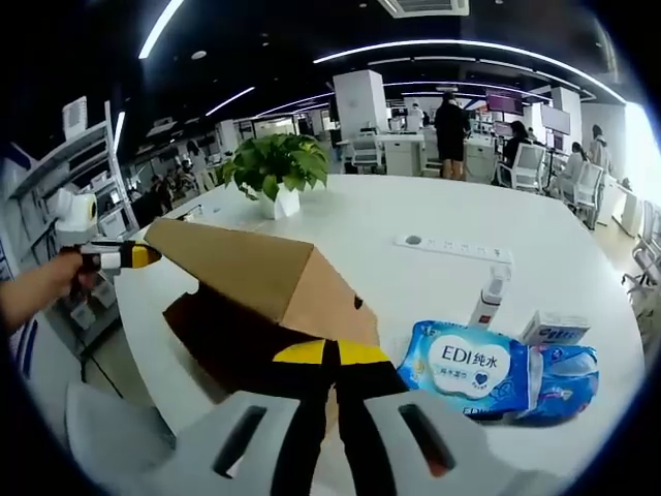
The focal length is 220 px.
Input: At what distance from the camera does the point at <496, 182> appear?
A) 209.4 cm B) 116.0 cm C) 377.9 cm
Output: A
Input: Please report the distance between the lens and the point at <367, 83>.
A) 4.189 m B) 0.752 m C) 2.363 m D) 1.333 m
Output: A
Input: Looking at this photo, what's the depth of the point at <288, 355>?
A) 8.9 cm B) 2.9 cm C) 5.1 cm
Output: A
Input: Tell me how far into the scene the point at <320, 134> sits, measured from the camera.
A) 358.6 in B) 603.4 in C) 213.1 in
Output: C
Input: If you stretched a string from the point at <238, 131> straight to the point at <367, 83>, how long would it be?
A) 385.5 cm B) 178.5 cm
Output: A
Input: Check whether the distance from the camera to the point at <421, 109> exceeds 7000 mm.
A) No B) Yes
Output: A
